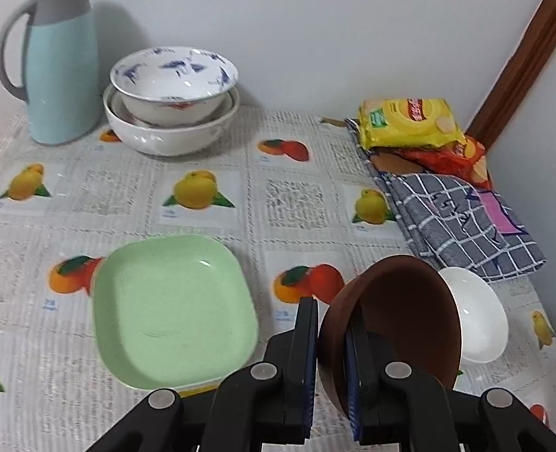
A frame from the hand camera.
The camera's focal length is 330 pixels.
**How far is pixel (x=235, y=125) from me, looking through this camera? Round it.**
52 centimeters

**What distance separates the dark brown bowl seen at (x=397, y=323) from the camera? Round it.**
12 centimeters

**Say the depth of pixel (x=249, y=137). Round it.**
50 centimeters

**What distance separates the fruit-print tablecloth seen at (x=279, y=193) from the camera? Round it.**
43 centimeters

